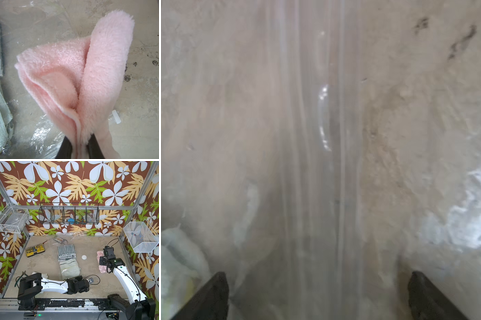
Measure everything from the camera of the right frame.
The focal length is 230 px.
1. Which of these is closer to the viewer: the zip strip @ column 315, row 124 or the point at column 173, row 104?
The zip strip @ column 315, row 124.
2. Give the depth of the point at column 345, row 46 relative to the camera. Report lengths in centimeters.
Approx. 13.0 centimeters.
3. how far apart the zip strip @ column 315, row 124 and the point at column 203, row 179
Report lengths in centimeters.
Approx. 8.7 centimeters.
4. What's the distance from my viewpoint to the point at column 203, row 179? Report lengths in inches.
Approx. 6.2 inches.
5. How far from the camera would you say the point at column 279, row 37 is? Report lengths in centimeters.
Approx. 14.8 centimeters.
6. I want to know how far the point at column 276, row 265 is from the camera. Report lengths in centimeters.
Approx. 13.1 centimeters.
